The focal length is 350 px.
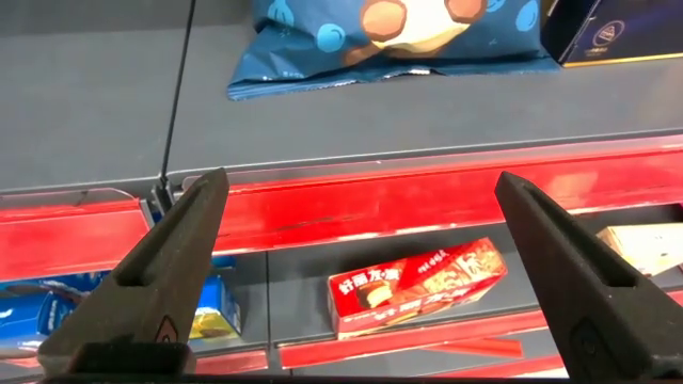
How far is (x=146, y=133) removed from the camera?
0.189 m

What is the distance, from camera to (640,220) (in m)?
0.519

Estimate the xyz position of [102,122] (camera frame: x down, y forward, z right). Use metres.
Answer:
(-0.039, 0.194, -0.134)

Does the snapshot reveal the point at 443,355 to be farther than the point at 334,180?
Yes

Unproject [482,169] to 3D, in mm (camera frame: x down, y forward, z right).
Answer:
(-12, 186, 77)

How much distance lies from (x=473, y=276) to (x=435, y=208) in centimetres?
31.1

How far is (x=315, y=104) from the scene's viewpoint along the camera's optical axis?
20.4cm

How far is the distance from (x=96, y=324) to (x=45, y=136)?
17.7cm

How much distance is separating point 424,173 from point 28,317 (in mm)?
484

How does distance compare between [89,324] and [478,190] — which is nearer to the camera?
[89,324]

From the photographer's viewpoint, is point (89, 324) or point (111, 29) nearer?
point (89, 324)

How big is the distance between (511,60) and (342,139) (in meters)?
0.136

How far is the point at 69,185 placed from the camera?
17.0 centimetres

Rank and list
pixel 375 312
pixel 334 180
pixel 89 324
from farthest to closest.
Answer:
pixel 375 312
pixel 334 180
pixel 89 324

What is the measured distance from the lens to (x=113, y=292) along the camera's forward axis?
7.1 centimetres

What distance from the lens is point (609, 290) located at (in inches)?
2.87

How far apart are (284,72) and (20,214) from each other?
0.491 feet

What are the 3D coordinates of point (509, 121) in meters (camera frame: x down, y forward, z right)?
(-0.041, 0.200, 0.099)

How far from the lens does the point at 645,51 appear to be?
23.2cm

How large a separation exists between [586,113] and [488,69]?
0.209 feet

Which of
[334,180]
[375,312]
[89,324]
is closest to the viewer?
[89,324]

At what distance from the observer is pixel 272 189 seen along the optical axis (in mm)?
174

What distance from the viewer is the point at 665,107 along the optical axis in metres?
0.210
